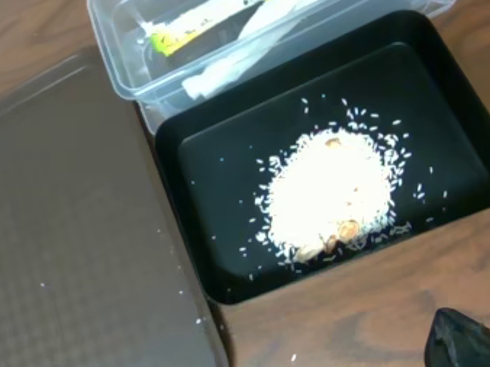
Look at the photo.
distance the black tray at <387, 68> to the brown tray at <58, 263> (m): 0.384
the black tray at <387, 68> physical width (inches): 7.5
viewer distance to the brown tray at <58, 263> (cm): 50.1
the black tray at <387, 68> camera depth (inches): 17.4
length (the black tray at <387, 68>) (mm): 281
